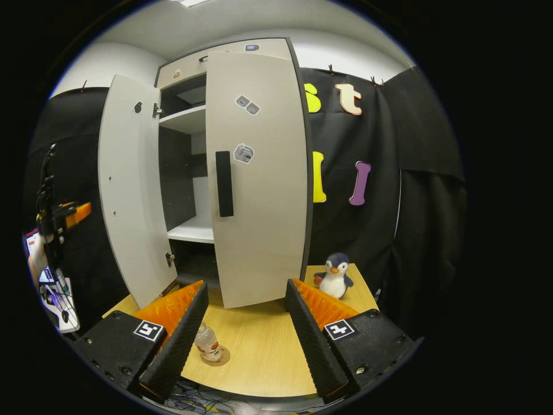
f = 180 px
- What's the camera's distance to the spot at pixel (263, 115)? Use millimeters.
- 383 millimeters
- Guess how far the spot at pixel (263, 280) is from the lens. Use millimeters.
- 481 millimeters
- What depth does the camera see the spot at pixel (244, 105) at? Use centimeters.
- 36.5 centimeters
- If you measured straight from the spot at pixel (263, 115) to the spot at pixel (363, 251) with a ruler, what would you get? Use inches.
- 40.2 inches
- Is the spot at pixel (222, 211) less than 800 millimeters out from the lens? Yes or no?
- yes
